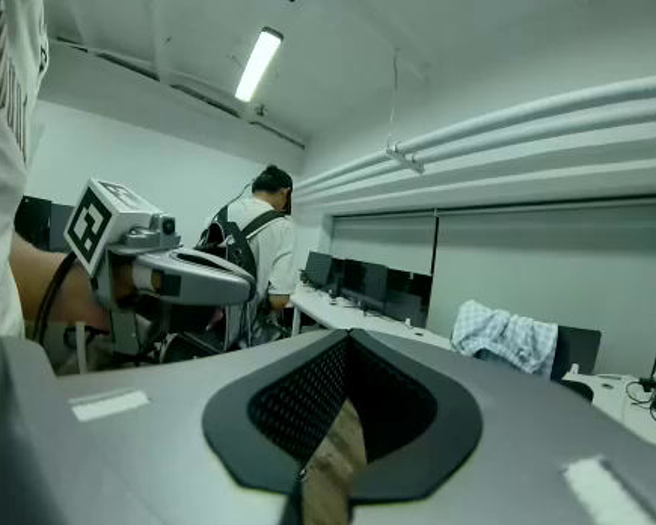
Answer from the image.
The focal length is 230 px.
How far does the shirt located at <507, 338> lie from the point of view of this shot in feet?
=> 1.3
Guess how far the point at <448, 252> is from the lens. Use feet.
=> 5.5
Please report the distance between the lens and the point at <401, 139>. Use feet.
=> 6.0
Does the gap between the lens and the point at <341, 89> exceed 12 ft?
=> No
How long would a straight line from the point at <528, 150> to the shirt located at <507, 338> be in feet?
=> 4.1
depth from camera for the point at <507, 213>
Use feet.
=> 4.2
Compare the point at <364, 151> with the point at <528, 150>: which one is closer to the camera?
=> point at <528, 150>
